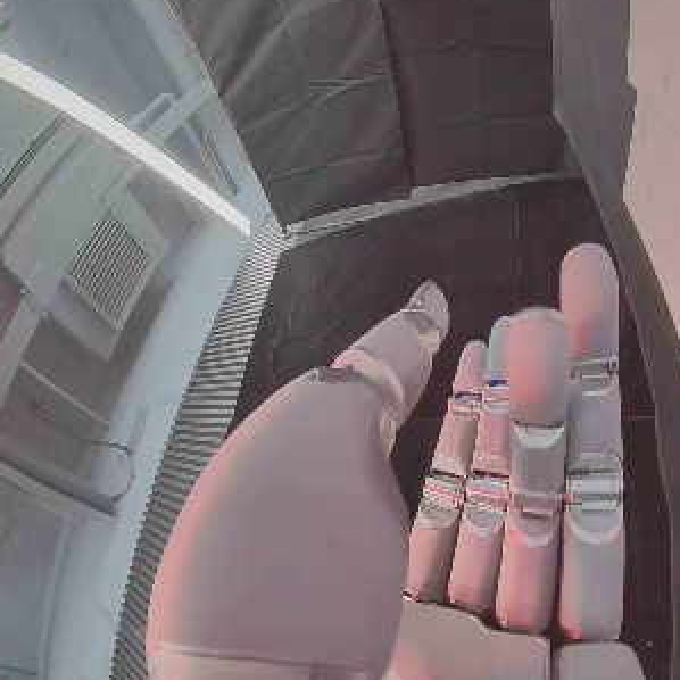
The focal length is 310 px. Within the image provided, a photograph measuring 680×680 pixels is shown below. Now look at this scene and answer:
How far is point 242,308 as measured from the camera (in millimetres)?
1634

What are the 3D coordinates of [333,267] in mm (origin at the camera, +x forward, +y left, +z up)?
(1270, 30, 237)

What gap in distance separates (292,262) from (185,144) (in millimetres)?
1845

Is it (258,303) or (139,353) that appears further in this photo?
(139,353)

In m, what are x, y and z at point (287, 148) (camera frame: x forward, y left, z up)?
(1.096, 0.202, 0.568)

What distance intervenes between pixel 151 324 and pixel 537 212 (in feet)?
7.80

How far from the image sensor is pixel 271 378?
1.12 meters

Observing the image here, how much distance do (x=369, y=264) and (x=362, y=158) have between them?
12.49 inches

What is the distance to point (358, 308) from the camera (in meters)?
1.08

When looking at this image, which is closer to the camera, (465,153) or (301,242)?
(465,153)

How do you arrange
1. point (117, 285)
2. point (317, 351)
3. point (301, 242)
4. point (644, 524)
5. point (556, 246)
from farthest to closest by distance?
1. point (117, 285)
2. point (301, 242)
3. point (317, 351)
4. point (556, 246)
5. point (644, 524)

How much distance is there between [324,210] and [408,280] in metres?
0.50

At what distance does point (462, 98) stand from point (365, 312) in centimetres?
65.5

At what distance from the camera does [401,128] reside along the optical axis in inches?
37.59

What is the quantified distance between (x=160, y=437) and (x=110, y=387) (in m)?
0.89

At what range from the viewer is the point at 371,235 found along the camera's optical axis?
1250mm

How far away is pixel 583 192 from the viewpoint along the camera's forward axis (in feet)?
2.84

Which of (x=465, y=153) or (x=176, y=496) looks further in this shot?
(x=176, y=496)

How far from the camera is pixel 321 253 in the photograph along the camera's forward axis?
53.56 inches

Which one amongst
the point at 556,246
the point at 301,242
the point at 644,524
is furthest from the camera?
the point at 301,242

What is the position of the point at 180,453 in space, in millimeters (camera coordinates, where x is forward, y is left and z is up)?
(1390, 798, -410)

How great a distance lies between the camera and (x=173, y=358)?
1.78 metres

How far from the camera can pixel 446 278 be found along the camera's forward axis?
945mm
